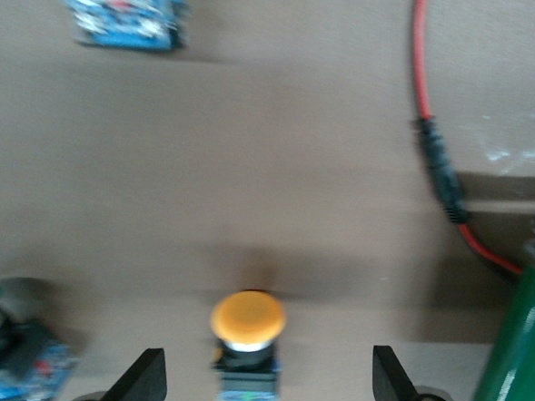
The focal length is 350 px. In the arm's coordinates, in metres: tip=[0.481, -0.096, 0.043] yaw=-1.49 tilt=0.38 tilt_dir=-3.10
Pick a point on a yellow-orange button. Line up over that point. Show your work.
Yellow-orange button: pixel (247, 349)
Going straight down, the gripper lands at: (277, 284)
Gap right in the picture ≈ -0.016 m
Gap up in the picture ≈ -0.022 m
Picture right, in the arm's axes = (cos(yaw), sin(yaw)) = (cos(-1.49), sin(-1.49)) = (0.081, -0.997)
Picture up, in the arm's axes = (-sin(yaw), cos(yaw)) = (0.997, 0.081)
Move = gap right × picture right + gap up × picture up = -0.016 × (0.081, -0.997) + (-0.022) × (0.997, 0.081) = (-0.023, 0.014) m
New position = tip + move = (0.481, -0.096) + (-0.023, 0.014) = (0.458, -0.082) m
Length of the move = √((-0.023)² + 0.014²) = 0.027 m
Already lined up (within 0.02 m)? 0.027 ≥ 0.02, so no
